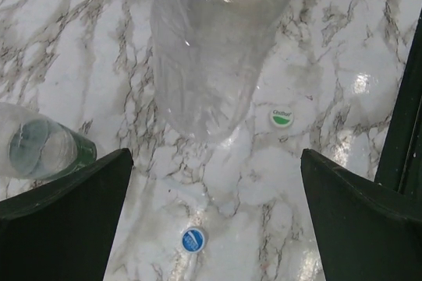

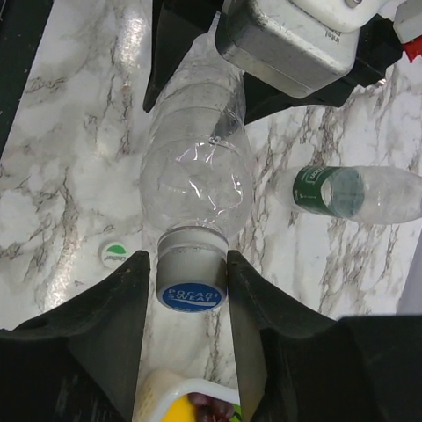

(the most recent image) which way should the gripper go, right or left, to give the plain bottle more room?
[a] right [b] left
b

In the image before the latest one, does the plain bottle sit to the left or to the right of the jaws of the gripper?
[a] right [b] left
b

